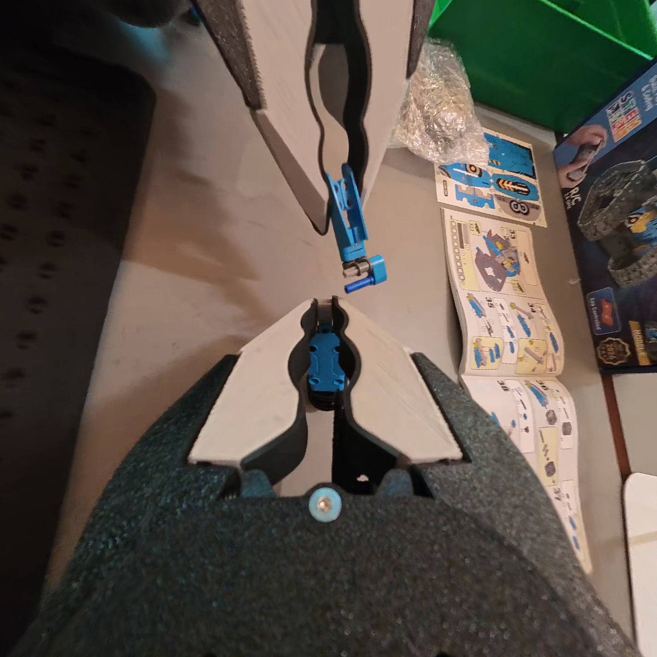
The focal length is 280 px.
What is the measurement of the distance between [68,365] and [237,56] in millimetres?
185

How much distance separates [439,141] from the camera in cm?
28.5

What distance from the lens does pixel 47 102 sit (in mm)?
188

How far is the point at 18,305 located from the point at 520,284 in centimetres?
42.6

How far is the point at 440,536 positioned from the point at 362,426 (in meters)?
0.03

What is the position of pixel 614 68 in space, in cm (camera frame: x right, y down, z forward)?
(33.4, -30.3, 32.2)

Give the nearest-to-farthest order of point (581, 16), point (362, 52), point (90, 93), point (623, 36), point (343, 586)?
point (343, 586) < point (362, 52) < point (90, 93) < point (623, 36) < point (581, 16)

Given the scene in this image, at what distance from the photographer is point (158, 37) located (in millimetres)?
247

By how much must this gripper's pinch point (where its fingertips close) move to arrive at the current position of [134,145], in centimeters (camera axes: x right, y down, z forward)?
(-14.7, -12.4, 5.8)

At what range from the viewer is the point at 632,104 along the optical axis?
0.31 meters

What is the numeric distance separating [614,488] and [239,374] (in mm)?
425

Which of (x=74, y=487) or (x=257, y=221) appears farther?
(x=257, y=221)

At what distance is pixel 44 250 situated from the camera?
16.9cm

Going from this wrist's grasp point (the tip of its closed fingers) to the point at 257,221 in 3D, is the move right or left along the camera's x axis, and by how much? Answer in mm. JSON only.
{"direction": "left", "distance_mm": 61}

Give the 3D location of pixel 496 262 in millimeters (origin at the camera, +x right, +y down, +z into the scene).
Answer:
(190, -74, 311)

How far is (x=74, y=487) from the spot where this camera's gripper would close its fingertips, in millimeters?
187

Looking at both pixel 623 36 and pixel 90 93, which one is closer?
pixel 90 93

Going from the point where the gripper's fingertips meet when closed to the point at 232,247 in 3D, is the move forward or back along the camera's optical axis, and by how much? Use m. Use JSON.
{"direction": "forward", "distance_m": 0.075}

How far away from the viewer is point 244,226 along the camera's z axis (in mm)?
234

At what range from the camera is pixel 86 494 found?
0.17 meters

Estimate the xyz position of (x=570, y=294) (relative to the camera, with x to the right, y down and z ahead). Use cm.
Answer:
(30.1, -4.3, 34.3)

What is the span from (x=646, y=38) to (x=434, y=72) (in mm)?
301

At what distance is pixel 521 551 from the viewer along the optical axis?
0.159 ft

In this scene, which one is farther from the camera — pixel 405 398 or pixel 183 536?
pixel 405 398

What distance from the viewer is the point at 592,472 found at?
0.29 meters

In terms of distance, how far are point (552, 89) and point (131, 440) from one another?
582 mm

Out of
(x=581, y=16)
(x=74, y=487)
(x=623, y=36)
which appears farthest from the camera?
(x=581, y=16)
